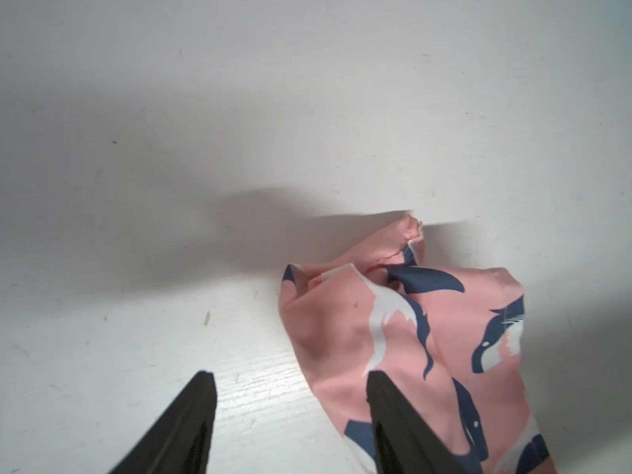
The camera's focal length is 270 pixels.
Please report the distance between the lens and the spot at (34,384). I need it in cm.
11.9 cm.
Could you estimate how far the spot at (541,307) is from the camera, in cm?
23.4 cm or so.
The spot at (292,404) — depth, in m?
The depth is 0.165 m.
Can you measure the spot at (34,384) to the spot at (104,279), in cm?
Roughly 5.6 cm.
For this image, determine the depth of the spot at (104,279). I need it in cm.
The camera is 12.8 cm from the spot at (104,279).
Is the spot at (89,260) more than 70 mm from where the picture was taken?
yes
